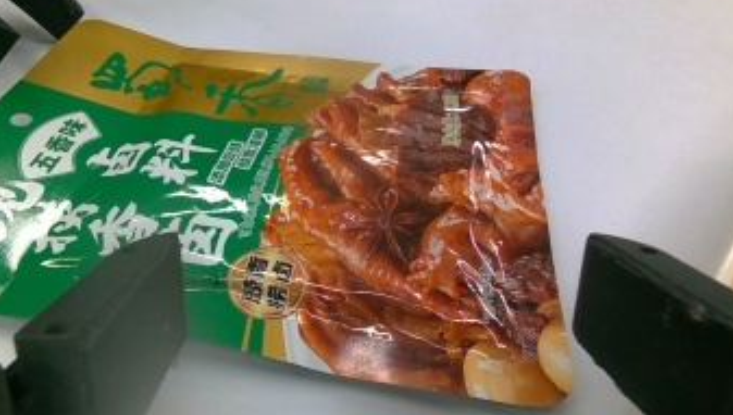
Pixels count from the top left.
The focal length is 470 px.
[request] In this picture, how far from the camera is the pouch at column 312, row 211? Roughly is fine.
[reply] Approximately 0.17 m.
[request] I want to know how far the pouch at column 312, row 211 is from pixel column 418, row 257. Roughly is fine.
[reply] Approximately 0.04 m.
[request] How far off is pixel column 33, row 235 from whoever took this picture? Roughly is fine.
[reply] Approximately 0.15 m.
